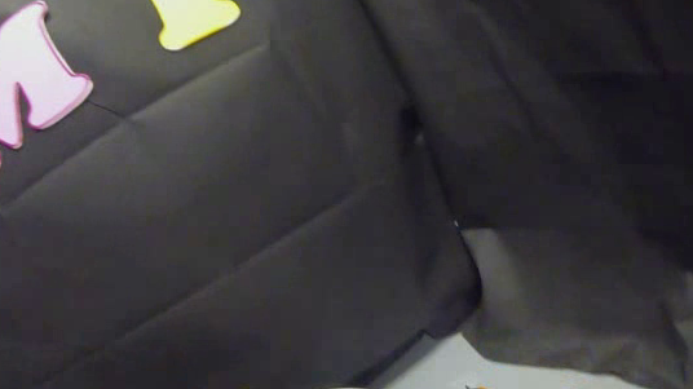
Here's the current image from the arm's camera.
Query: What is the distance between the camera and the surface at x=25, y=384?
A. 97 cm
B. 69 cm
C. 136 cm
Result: B
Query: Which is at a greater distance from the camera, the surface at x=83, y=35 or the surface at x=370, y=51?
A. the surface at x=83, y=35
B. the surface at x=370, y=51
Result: B
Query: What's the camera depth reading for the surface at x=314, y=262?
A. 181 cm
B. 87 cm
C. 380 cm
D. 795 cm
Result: B
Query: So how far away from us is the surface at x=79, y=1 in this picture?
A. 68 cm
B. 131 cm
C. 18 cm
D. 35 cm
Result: A
